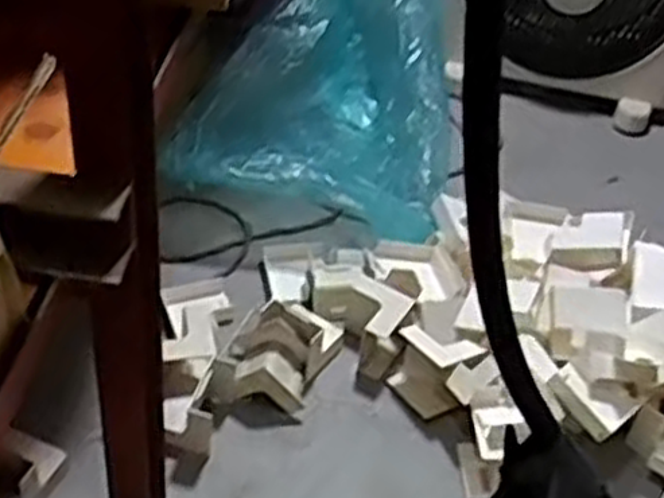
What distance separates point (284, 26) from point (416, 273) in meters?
0.380

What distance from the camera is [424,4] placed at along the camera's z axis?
1239mm

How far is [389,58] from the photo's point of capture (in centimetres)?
125.2

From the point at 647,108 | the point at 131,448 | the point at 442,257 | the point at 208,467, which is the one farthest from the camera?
the point at 647,108

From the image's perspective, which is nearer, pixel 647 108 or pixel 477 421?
pixel 477 421

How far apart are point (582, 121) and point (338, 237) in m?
0.432

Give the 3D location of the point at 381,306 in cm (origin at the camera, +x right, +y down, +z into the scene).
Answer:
(4.8, 5.6, 94.7)

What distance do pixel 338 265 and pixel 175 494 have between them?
31.2cm

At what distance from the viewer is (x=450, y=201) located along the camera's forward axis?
1.055m

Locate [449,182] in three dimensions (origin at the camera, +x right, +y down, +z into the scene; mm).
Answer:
(135, -77, 1125)

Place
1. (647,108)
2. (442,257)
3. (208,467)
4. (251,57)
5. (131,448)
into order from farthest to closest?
1. (647,108)
2. (251,57)
3. (442,257)
4. (208,467)
5. (131,448)

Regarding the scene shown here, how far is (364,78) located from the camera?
4.302 ft

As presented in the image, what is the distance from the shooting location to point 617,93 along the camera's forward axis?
4.227 ft

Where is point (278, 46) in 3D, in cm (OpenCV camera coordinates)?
(-6.6, -24.8, 117.8)

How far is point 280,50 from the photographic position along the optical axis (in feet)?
3.873

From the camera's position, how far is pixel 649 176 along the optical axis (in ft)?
4.413

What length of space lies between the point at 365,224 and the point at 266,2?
1.181ft

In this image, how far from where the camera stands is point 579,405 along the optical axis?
85.4cm

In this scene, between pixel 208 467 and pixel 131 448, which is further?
pixel 208 467

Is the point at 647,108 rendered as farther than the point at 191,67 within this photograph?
Yes

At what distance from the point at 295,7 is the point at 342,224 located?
0.998 feet

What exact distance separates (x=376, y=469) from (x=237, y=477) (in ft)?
0.428

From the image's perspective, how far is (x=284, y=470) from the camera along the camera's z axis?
0.895 metres
